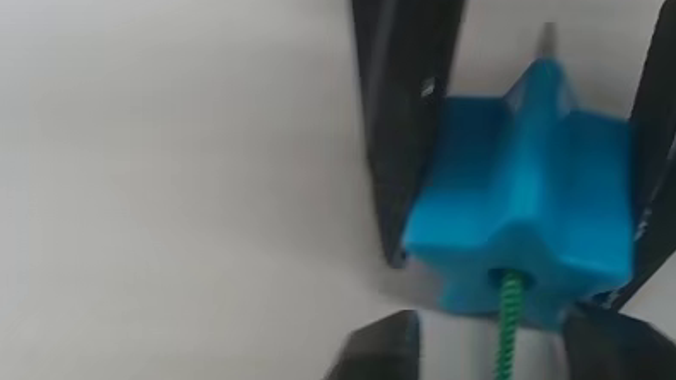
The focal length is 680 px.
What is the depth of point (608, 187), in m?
0.095
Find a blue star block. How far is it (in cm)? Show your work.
Position in the image: (526, 192)
Endpoints: (420, 193), (628, 193)
Apparent size = 628 - 420 = 208 px
Actual size: about 2.9 cm
Distance = focal length * actual size / apparent size = 680 * 2.9 / 208 = 9.5 cm
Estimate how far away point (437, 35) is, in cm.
8.8
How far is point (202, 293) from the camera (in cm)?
10.6
